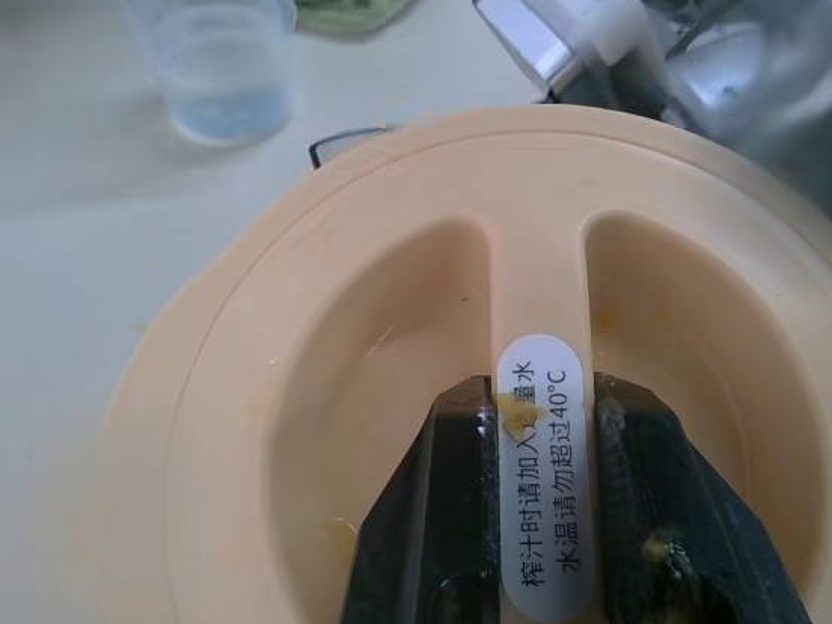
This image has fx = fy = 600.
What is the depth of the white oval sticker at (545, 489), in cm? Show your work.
True span ≈ 4.0 cm
Endpoints: (542, 335), (549, 623)
Apparent span = sqrt((549 - 542)^2 + (623 - 335)^2) = 288 px
Distance = focal length * true span / apparent span = 600 * 4.0 / 288 = 8.3 cm
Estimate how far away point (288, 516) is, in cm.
9.3
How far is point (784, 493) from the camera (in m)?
0.10
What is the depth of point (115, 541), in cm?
8.9
